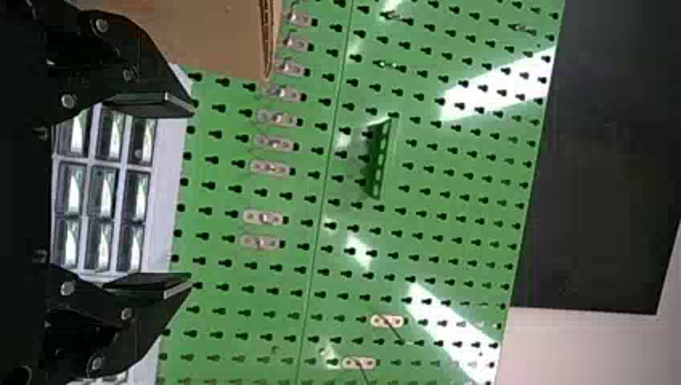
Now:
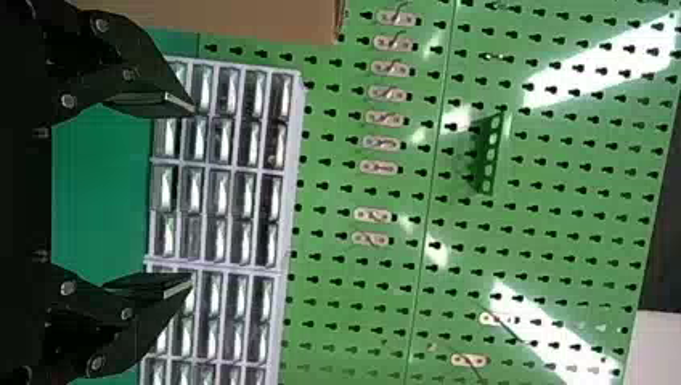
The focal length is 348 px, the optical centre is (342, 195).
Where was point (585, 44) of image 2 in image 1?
[470, 61]
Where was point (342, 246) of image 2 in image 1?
[230, 249]
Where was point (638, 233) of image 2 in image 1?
[511, 238]
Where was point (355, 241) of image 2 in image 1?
[244, 244]
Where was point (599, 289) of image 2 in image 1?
[479, 289]
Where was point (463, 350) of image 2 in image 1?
[354, 353]
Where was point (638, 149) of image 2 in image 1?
[512, 162]
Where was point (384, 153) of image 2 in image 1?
[276, 153]
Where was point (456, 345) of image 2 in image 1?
[347, 349]
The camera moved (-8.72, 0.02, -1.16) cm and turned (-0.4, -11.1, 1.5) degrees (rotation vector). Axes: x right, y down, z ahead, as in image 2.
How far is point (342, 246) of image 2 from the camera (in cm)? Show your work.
Match in image 1: (230, 249)
Lens distortion: small
With the camera's turn undone = (230, 249) rotated by (0.4, 11.1, -1.5) degrees = (302, 246)
Parallax in x = 302 - 342 = -40 px
Pixels from centre = 302 - 342 = -40 px
Depth = (focal length * move right - pixels from centre * move ahead) / parallax = (348 * (-8.72) - (-40) * (-1.16)) / (-40) = (-3034.56 - 46.4) / (-40) = -3080.96 / (-40) = 77.0 cm
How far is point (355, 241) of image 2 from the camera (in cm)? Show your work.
Match in image 1: (244, 244)
Lens distortion: small
With the camera's turn undone = (244, 244) rotated by (0.4, 11.1, -1.5) degrees = (315, 241)
Parallax in x = 315 - 355 = -40 px
Pixels from centre = 315 - 342 = -27 px
Depth = (focal length * move right - pixels from centre * move ahead) / parallax = (348 * (-8.72) - (-27) * (-1.16)) / (-40) = (-3034.56 - 31.32) / (-40) = -3065.88 / (-40) = 76.6 cm
